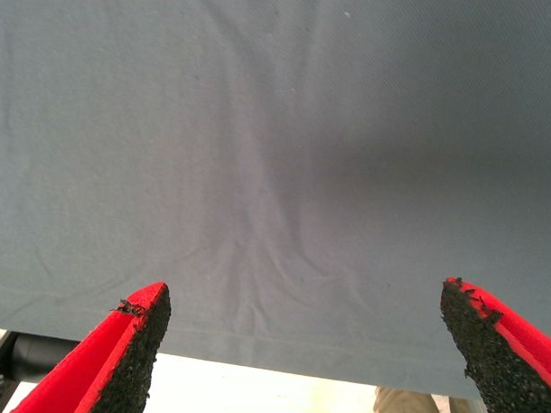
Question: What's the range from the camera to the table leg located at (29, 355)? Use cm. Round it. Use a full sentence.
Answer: The depth of the table leg located at (29, 355) is 59 cm.

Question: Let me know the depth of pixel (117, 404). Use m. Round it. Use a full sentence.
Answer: Seen from the camera, pixel (117, 404) lies at a depth of 0.07 m.

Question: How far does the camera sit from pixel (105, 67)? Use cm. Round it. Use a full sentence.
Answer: Pixel (105, 67) sits 17 cm from the camera.

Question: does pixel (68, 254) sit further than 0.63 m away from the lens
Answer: nope

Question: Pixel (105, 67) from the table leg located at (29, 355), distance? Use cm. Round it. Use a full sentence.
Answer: A string stretched from pixel (105, 67) to the table leg located at (29, 355) would measure 63 cm.

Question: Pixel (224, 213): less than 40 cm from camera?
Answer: yep

